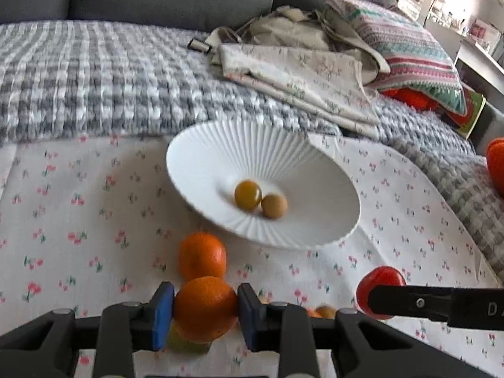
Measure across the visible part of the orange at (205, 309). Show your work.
Physical span ≈ 3.1 cm
Opposite edges: (205, 276), (205, 342)
Span in pixels = 342 − 276 = 66 px
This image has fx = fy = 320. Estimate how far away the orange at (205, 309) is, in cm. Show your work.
Distance from the camera = focal length × physical span / span in pixels = 320 × 3.1 / 66 = 15.0 cm
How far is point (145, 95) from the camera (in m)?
0.40
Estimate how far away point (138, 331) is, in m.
0.10
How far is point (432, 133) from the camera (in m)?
0.60
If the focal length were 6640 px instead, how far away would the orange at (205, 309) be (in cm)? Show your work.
Distance from the camera = focal length × physical span / span in pixels = 6640 × 3.1 / 66 = 311.9 cm
